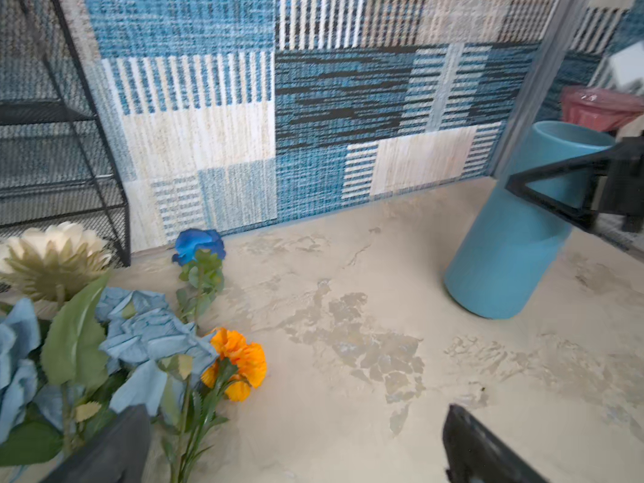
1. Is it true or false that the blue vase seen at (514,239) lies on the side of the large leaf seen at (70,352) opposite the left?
true
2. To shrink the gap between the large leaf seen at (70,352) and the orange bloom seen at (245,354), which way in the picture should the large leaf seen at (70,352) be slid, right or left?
right
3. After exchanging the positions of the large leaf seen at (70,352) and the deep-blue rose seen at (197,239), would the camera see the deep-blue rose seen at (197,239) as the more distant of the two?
no
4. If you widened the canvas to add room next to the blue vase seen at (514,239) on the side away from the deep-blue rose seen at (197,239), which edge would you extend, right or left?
right
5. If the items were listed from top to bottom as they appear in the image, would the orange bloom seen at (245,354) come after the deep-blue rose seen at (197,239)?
yes
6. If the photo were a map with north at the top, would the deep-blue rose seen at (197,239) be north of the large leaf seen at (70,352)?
yes
